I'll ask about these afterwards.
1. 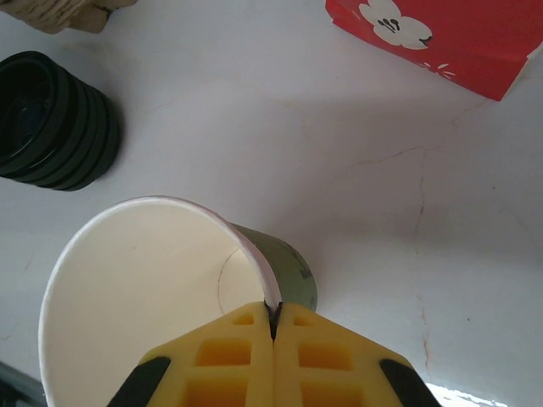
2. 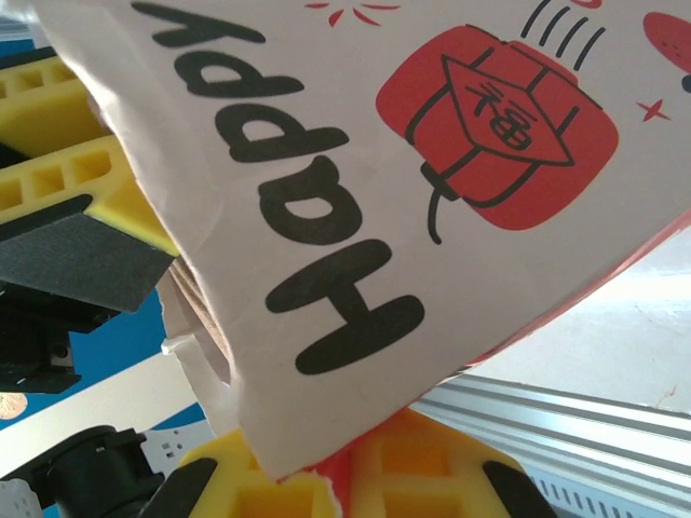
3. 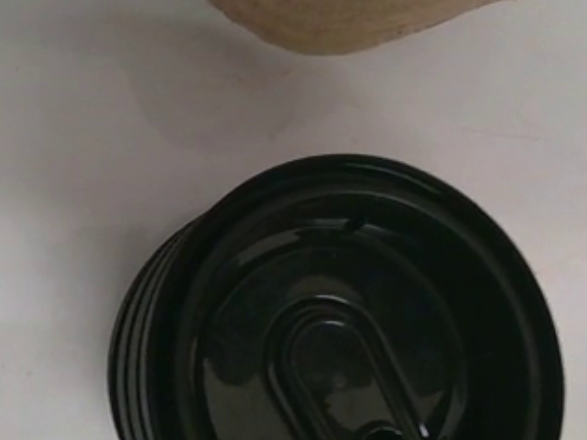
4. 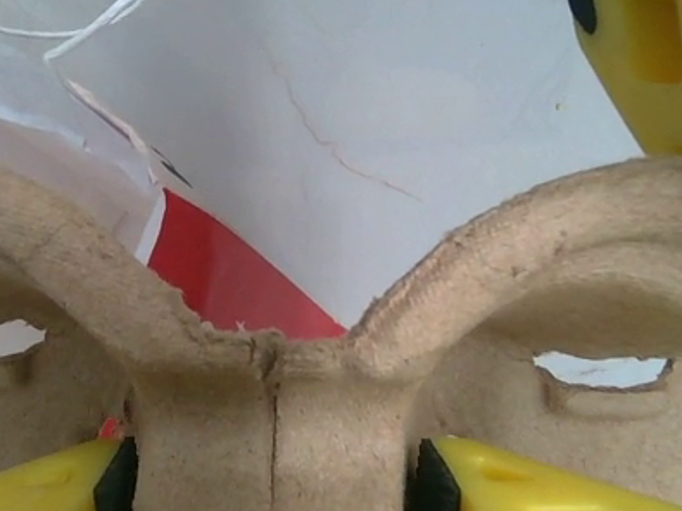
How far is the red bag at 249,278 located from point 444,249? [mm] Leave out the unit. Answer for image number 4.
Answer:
216
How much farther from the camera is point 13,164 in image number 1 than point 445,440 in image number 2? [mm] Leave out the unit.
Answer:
142
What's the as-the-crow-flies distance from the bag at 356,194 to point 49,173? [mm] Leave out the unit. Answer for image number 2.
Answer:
92
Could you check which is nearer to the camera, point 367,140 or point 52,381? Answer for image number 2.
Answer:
point 367,140
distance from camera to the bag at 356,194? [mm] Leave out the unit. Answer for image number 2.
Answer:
78
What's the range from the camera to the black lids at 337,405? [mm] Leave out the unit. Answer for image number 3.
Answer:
159
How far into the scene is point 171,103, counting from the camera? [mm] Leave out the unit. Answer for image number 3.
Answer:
207
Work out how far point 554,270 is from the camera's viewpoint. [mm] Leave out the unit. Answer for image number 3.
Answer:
236
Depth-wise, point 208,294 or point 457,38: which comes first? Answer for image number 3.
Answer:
point 208,294
